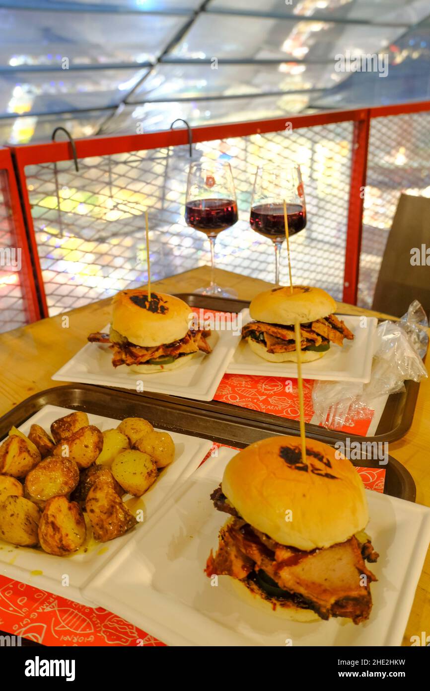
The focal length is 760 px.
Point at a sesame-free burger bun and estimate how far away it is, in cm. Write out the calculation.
Position in the image: (296, 492)
Opposite edges: (226, 468), (368, 517)
Apparent size = sqrt((368 - 226)**2 + (517 - 468)**2) = 150 px
Actual size ~ 10.4 cm
Depth = focal length * actual size / apparent size = 760 * 10.4 / 150 = 52.7 cm
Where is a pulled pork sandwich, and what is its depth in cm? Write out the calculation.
Position in the image: (296, 531)
Opposite edges: (252, 444), (355, 623)
Apparent size = sqrt((355 - 252)**2 + (623 - 444)**2) = 207 px
Actual size ~ 14.3 cm
Depth = focal length * actual size / apparent size = 760 * 14.3 / 207 = 52.5 cm
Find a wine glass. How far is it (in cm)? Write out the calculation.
Position in the image: (211, 209)
Opposite edges: (208, 160), (215, 294)
Apparent size = sqrt((215 - 208)**2 + (294 - 160)**2) = 134 px
Actual size ~ 19.1 cm
Depth = focal length * actual size / apparent size = 760 * 19.1 / 134 = 108.3 cm
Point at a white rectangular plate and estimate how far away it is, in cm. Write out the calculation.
Position in the image: (157, 382)
Opposite edges: (53, 375), (226, 367)
Apparent size = sqrt((226 - 53)**2 + (375 - 367)**2) = 173 px
Actual size ~ 19.8 cm
Depth = focal length * actual size / apparent size = 760 * 19.8 / 173 = 87.0 cm
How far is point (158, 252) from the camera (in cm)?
146.3
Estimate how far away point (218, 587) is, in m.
0.557
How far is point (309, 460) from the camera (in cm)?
54.6
